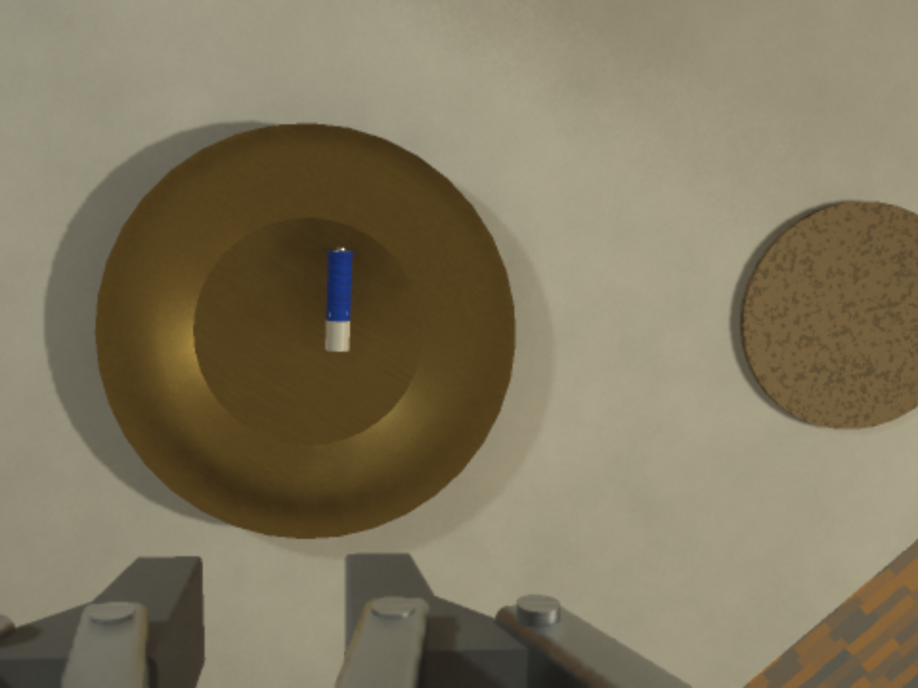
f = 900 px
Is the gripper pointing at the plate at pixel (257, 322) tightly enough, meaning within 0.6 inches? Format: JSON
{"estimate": false}
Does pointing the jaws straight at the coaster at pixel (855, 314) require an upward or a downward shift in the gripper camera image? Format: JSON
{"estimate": "up"}
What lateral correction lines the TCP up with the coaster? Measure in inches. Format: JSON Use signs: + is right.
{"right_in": 9.4}
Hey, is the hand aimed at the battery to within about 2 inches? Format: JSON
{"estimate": true}
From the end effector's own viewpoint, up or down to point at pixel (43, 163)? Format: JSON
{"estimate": "up"}
